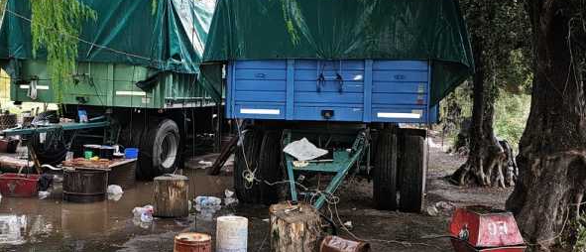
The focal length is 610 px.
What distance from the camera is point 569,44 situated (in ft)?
19.5

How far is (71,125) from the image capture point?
9.45 meters

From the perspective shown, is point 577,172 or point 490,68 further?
point 490,68

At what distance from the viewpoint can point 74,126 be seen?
31.1ft

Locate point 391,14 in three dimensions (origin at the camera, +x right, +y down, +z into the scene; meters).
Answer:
(1.17, -1.35, 7.50)

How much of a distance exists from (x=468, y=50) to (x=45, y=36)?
475 cm

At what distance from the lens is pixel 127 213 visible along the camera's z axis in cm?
787

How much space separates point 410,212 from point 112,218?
3.96 m

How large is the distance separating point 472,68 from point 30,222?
556 centimetres

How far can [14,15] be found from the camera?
967 centimetres

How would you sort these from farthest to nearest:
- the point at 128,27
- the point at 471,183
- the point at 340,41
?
1. the point at 471,183
2. the point at 128,27
3. the point at 340,41

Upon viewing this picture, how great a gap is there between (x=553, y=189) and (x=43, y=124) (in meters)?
7.65

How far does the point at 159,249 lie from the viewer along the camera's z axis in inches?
245

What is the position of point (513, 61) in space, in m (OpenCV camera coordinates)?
(4.17, -1.24, 12.00)

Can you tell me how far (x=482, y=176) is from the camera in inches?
457

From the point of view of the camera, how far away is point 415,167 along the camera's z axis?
8.20 meters

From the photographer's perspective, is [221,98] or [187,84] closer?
[221,98]

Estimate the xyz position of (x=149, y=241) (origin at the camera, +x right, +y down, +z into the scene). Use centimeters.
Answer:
(-155, 124, 652)

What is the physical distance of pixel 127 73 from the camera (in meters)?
9.91

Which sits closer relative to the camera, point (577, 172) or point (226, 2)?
point (577, 172)

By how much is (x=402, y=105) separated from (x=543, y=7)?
197 cm

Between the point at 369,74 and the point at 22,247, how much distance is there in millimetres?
4332

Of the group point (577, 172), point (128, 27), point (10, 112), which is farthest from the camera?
point (10, 112)
